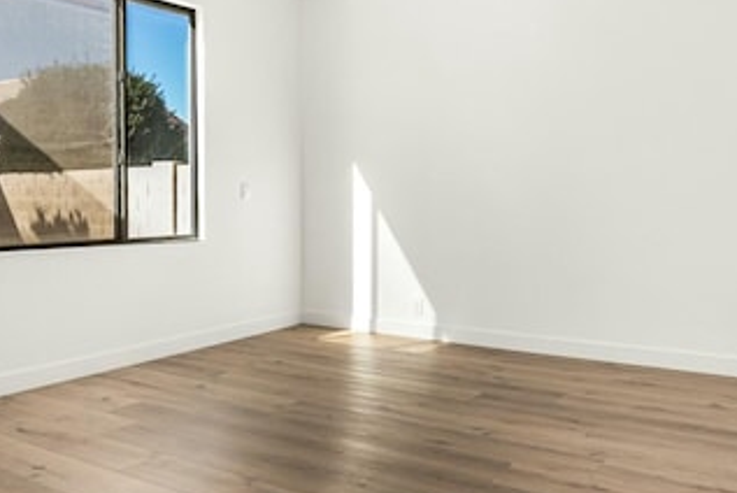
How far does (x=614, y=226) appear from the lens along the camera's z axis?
4.56m

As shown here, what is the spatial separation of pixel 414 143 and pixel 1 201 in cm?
279

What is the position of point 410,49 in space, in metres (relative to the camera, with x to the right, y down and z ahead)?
(0.30, -1.46, 5.29)

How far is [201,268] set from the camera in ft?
16.6

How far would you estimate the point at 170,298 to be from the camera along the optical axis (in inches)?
190

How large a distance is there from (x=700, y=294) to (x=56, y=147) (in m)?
3.89

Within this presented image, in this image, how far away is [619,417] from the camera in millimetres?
3528

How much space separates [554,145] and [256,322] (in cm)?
254

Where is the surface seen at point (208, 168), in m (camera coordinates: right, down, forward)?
(-1.15, -0.56, 5.10)

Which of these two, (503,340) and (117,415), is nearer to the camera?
(117,415)

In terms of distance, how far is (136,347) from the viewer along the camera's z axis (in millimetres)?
4573

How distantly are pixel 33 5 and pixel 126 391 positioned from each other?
7.38 ft

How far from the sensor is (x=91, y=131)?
4.40 meters

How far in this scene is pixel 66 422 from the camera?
3398 millimetres

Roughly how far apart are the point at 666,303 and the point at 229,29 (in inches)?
137

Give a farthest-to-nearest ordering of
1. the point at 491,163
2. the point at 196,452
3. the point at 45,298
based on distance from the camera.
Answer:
the point at 491,163
the point at 45,298
the point at 196,452

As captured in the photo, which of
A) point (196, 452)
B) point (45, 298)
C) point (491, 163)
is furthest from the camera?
point (491, 163)

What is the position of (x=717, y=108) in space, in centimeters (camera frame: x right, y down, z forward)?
(200, -80, 420)

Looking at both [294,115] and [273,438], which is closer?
[273,438]

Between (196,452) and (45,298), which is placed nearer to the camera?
(196,452)

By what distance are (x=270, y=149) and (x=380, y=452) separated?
3171 mm

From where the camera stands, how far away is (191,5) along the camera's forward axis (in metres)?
4.90

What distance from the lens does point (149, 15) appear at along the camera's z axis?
186 inches
